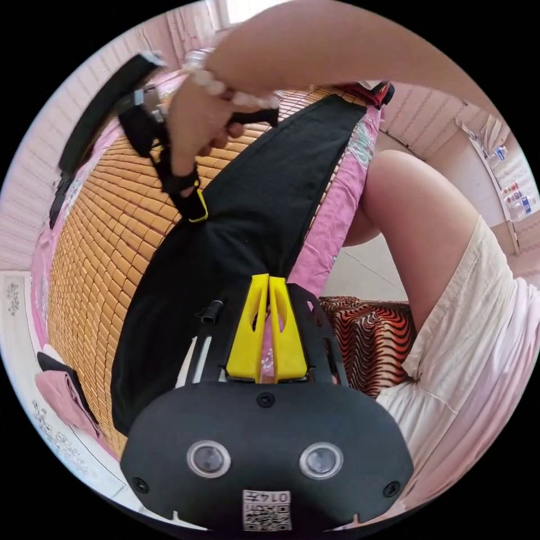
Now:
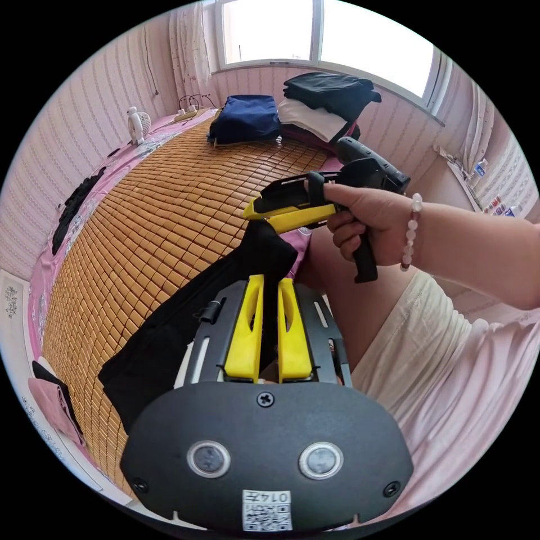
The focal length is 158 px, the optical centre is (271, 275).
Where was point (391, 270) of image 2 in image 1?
[462, 207]
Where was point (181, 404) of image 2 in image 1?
on the gripper
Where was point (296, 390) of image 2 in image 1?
on the gripper
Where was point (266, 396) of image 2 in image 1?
on the gripper
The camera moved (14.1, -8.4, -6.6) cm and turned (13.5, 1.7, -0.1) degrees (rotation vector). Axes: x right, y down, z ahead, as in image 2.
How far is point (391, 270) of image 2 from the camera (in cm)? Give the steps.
Same point in image 1: (462, 207)
Lens distortion: too large to triangulate
Depth ≈ 24.7 cm
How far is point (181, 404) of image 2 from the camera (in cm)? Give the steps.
Same point in image 1: it moves with the camera, so can't triangulate
Depth ≈ 4.0 cm
